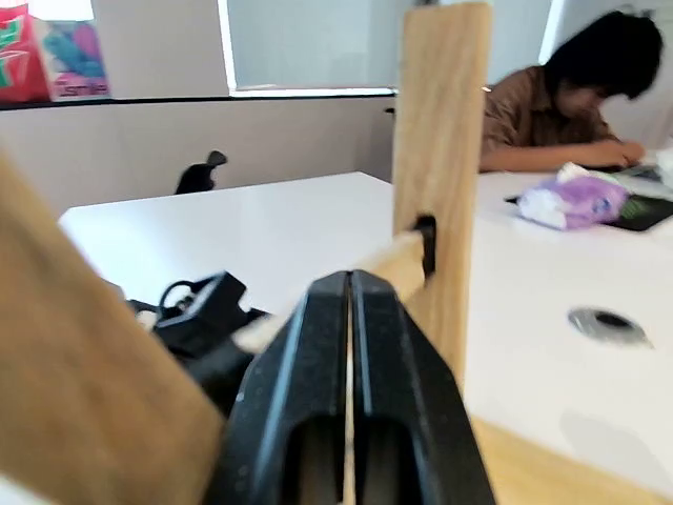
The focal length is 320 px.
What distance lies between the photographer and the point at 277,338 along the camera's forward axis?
0.222 feet

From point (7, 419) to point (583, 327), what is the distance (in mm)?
352

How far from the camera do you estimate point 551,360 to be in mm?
249

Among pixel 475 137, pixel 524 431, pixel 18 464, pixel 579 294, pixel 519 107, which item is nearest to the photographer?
pixel 18 464

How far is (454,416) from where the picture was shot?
0.186 ft

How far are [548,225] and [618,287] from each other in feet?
0.627

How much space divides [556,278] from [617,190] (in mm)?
265

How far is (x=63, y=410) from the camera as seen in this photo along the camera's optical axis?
0.168 feet

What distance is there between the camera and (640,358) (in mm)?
246

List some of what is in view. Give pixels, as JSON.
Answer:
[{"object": "leg", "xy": [443, 159]}]

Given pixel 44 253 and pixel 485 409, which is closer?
pixel 44 253

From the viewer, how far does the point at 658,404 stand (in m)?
0.208

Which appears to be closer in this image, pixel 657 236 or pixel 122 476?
pixel 122 476

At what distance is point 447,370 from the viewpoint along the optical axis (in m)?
0.063

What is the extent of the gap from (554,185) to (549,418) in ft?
1.429

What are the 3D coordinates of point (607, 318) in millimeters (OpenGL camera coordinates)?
(241, -45, -288)

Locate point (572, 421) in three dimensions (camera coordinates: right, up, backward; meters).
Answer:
(0.146, -0.096, -0.201)

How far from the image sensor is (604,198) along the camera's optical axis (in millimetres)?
490
